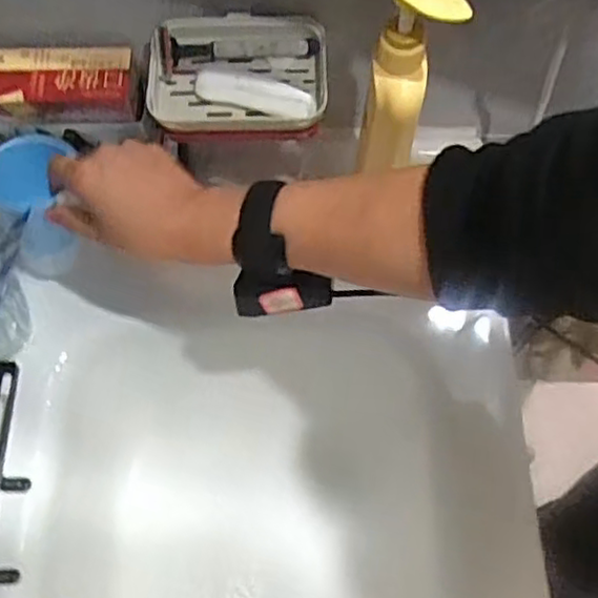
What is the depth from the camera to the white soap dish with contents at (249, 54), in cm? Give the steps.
Opposite edges: (145, 77), (327, 76)
Physical span across the line of sight ≈ 14.2 cm
Span in pixels = √((327 - 145)² + (77 - 76)²) = 182 px
Focal length ≈ 710 px
Distance = focal length · physical span / span in pixels = 710 · 14.2 / 182 = 55.4 cm
